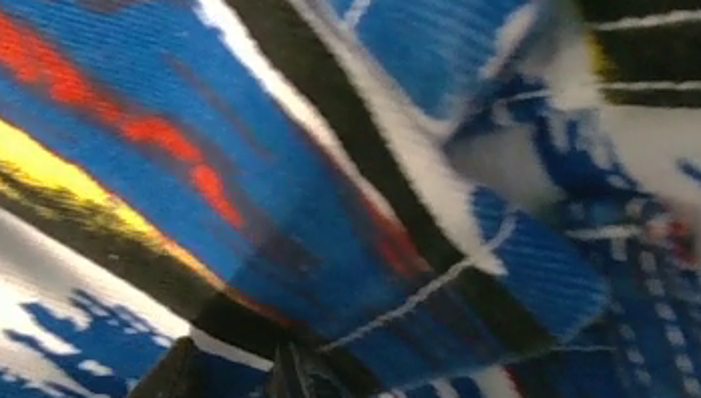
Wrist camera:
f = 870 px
The point at [229, 238] is farther from the camera than the point at [416, 99] by 0.030 metres.
Measured point to point, the point at [444, 312] and the point at [406, 131] are 0.028 metres apart.
The camera is separated from the point at [167, 61] by 0.104 metres.
The point at [444, 312] has a depth from the camera of 0.108 metres.
